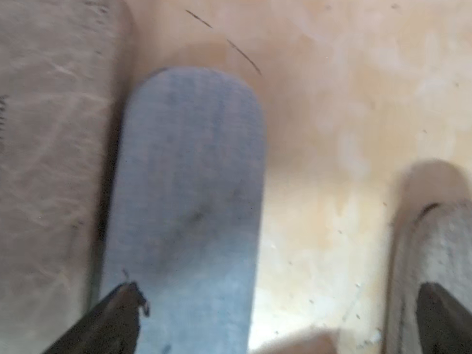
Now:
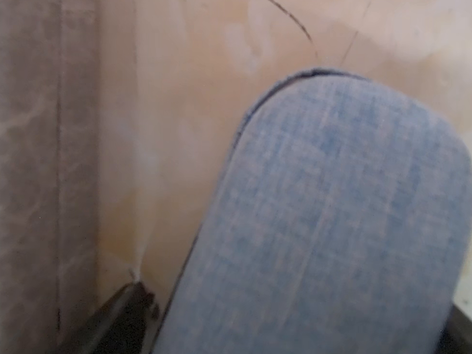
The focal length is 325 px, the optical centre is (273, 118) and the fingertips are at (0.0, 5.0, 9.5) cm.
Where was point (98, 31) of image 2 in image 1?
[135, 56]
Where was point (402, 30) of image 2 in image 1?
[310, 77]
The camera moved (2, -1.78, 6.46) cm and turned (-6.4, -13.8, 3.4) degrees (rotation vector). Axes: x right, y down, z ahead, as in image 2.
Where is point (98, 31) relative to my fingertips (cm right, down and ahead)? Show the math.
Same point in image 1: (135, 56)
Lens distortion: small
With the camera's turn undone = (135, 56) rotated by (6.4, 13.8, -3.4) degrees = (214, 29)
Shift in x = 214 - 98 = 116 px
Pixels from centre = 214 - 273 = -59 px
Depth = (focal length * move right - pixels from centre * move ahead) / shift = (325 * 2 - (-59) * 6.46) / 116 = (650 - (-381.14)) / 116 = 1031.14 / 116 = 8.9 cm
Right of the camera: about -4.8 cm
Down from the camera: about -2.2 cm
Offset = (right, down, depth) - fingertips = (-4.8, -2.2, 8.9) - (0.0, 5.0, 9.5) = (-4.8, -7.2, -0.6) cm
Is that point where the fingertips would close? no
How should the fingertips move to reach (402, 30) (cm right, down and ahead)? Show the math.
Same point in image 1: (310, 77)
Lens distortion: small, but non-square pixels can throw off triangulation
Depth by eye: about 9.2 cm
Right of the camera = (x - centre x) * depth / focal length = (402 - 273) * 9.2 / 325 = 3.7 cm
Down from the camera = (y - centre y) * depth / focal length = (30 - 118) * 9.2 / 325 = -2.5 cm
Offset = (right, down, depth) - fingertips = (3.7, -2.5, 9.2) - (0.0, 5.0, 9.5) = (3.7, -7.5, -0.3) cm
Is that point where the fingertips would close? no
